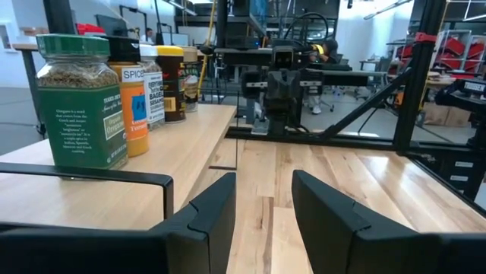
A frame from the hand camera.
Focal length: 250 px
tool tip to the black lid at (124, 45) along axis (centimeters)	13.0
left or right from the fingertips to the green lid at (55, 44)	left
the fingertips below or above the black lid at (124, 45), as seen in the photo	below
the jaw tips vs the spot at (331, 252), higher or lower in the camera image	higher
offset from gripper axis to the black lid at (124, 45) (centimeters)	left: 11.5 and up: 6.0
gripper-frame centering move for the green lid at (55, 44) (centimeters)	left: 13.7 and up: 5.9
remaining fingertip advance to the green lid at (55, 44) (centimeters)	7.7
